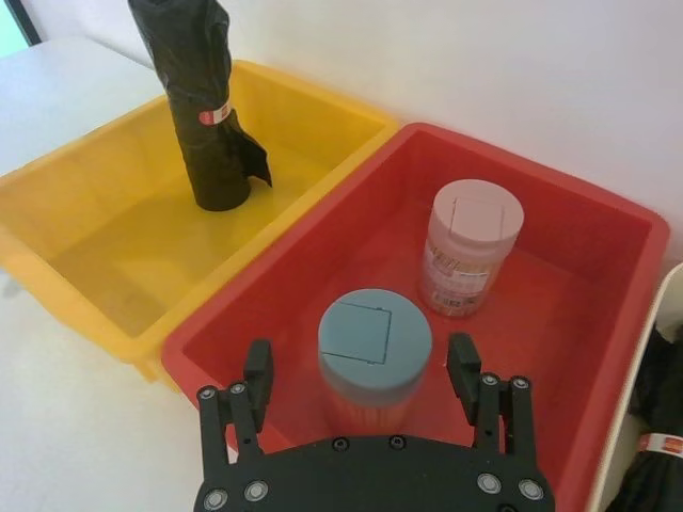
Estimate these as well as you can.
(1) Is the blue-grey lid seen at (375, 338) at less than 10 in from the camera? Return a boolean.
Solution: True
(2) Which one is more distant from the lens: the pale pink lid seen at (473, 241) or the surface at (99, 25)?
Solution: The surface at (99, 25) is the more distant one.
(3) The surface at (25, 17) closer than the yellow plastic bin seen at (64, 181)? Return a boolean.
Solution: False
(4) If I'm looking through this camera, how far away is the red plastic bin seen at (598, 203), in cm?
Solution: Close to 25.9 cm.
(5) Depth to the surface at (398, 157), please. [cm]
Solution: The depth is 29.7 cm.
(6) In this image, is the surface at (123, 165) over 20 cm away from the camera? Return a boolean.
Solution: True
